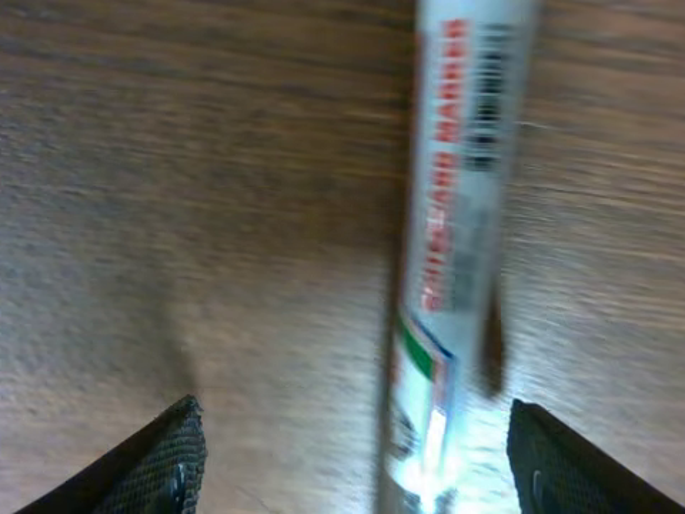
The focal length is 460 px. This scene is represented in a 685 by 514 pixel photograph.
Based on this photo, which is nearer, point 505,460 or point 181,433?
point 181,433

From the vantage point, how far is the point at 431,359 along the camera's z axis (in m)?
0.082

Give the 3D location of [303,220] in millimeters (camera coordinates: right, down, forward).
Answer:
(-7, -7, 89)

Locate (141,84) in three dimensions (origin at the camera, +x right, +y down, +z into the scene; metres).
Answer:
(-0.034, -0.030, 0.080)

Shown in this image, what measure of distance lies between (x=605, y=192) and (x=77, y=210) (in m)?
0.101

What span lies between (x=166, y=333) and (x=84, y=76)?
5.0 centimetres

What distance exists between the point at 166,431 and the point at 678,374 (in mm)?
110

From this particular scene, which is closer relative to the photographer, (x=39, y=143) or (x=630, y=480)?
(x=630, y=480)

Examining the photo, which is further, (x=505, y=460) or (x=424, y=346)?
(x=505, y=460)

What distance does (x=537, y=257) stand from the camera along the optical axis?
0.305 ft

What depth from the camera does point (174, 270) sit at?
92mm

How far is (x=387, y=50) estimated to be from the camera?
79 mm

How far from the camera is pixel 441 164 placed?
0.233 feet

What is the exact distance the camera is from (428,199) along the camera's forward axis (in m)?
0.074

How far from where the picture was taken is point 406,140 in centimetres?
8.4

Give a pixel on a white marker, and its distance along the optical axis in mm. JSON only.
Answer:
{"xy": [457, 244], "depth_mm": 75}

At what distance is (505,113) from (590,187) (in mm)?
32

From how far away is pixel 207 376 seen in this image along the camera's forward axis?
0.101 meters
